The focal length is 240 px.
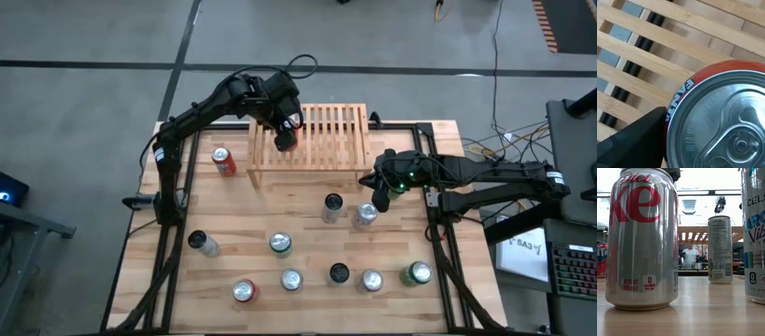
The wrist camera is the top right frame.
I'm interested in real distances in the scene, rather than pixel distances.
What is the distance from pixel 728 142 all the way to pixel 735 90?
0.02 meters

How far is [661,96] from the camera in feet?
0.73

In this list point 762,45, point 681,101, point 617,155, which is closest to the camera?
point 617,155

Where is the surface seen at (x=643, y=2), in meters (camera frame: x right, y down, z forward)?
(-0.035, -0.080, 0.235)

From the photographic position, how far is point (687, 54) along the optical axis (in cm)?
22.1

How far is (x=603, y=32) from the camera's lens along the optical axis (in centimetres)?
24.1

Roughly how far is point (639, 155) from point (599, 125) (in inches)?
6.63

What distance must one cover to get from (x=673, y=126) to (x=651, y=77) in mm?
150

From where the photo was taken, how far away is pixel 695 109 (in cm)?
8.6

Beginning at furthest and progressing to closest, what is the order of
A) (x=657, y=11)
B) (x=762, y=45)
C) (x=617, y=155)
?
(x=657, y=11) → (x=762, y=45) → (x=617, y=155)

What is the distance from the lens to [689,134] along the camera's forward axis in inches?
3.41

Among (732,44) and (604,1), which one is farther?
(604,1)

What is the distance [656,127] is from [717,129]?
2.3 cm

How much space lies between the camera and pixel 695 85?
0.09m

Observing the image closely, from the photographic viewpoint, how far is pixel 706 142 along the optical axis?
0.279 feet

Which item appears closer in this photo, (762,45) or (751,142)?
(751,142)

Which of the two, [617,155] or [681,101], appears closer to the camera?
[617,155]

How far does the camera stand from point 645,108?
22.9 centimetres

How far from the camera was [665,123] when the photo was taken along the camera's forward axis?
0.10m

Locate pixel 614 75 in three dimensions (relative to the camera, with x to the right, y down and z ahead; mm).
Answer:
(-62, -9, 234)

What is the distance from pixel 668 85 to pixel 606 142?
0.15 meters

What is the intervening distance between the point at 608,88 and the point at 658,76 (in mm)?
52

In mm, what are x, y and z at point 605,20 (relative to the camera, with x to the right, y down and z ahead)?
(-73, -63, 242)
